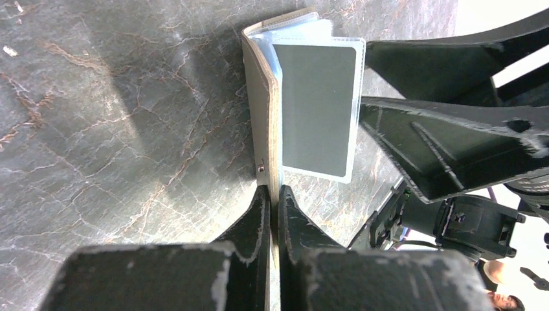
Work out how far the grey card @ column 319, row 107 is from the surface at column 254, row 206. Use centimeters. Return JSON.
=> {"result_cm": 7.4}
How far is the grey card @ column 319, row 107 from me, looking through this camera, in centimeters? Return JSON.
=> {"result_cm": 15.8}
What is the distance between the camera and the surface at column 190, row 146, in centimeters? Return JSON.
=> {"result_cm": 16.2}
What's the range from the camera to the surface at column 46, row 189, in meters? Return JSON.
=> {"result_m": 0.117}
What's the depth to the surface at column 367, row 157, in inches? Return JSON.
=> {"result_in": 13.6}
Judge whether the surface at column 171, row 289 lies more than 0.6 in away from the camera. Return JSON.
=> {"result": true}
